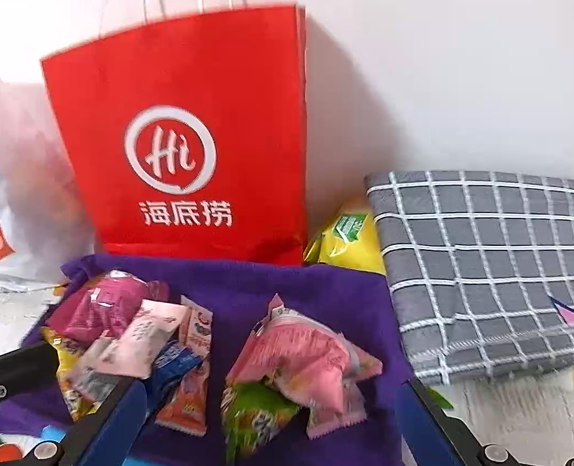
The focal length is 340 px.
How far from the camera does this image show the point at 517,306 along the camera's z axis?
0.907 feet

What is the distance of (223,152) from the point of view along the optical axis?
0.27m

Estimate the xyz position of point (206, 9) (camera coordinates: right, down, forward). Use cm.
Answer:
(-7.7, -23.6, 28.7)

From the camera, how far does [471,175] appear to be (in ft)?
1.14

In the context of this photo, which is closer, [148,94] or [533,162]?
[148,94]

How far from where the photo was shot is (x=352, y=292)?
1.007ft

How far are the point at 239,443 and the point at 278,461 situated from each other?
36mm

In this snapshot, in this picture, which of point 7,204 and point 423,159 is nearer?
point 7,204

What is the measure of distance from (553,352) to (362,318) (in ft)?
0.65

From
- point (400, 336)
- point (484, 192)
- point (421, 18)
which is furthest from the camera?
point (484, 192)

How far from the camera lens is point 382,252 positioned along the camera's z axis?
31.5 cm

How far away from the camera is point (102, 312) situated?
260 millimetres

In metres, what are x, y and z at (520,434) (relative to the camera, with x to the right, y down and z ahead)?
(0.206, 0.160, 0.199)

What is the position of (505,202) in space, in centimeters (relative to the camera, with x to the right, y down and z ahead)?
(25.3, -4.6, 33.5)

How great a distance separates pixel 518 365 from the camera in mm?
229

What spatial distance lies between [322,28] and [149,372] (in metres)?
0.35

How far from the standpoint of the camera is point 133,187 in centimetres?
29.6

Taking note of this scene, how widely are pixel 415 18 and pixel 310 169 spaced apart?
0.22 metres

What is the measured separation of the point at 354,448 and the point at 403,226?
0.693 feet

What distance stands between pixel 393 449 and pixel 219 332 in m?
0.18

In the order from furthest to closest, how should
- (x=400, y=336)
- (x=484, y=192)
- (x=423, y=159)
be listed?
1. (x=423, y=159)
2. (x=484, y=192)
3. (x=400, y=336)

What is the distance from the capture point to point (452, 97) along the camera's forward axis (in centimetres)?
33.2

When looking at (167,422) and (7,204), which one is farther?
(7,204)
